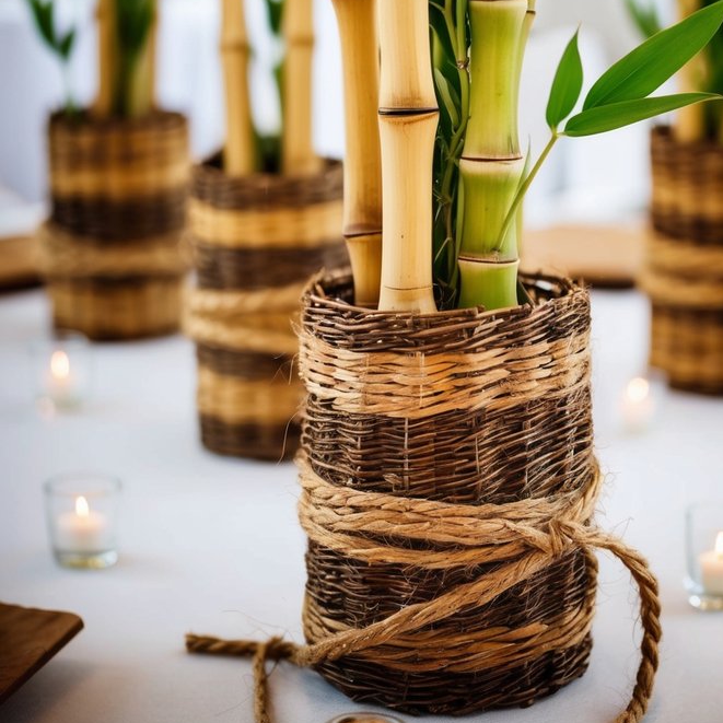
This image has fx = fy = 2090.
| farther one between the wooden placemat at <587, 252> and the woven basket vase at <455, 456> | The wooden placemat. |
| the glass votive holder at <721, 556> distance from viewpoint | 1.20 meters. |
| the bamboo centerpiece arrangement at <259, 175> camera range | 1.44 meters. |
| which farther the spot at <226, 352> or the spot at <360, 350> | The spot at <226, 352>. |
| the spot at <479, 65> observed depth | 1.07 meters. |
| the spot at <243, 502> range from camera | 1.34 meters. |
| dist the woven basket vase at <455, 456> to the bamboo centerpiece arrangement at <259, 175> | 0.43 meters. |
